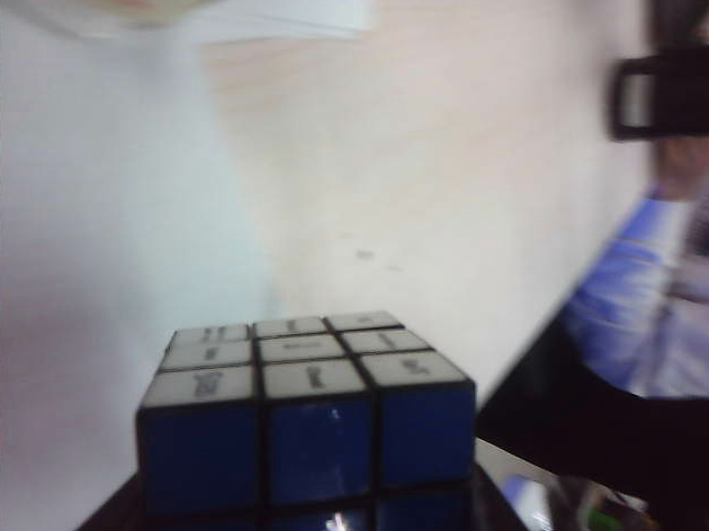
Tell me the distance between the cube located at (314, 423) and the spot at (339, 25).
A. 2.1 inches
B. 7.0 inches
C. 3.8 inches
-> B.
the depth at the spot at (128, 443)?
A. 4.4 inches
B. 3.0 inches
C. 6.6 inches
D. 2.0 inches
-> C.
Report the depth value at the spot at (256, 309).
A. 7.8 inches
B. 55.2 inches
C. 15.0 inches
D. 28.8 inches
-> A.
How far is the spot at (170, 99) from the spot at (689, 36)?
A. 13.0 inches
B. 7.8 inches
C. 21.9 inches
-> C.
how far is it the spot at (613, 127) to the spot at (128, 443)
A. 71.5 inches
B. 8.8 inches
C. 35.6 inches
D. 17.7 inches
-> D.
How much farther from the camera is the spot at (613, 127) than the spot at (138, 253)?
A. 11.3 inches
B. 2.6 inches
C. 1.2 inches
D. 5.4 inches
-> A.
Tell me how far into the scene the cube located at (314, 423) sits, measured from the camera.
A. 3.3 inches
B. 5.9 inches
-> A.
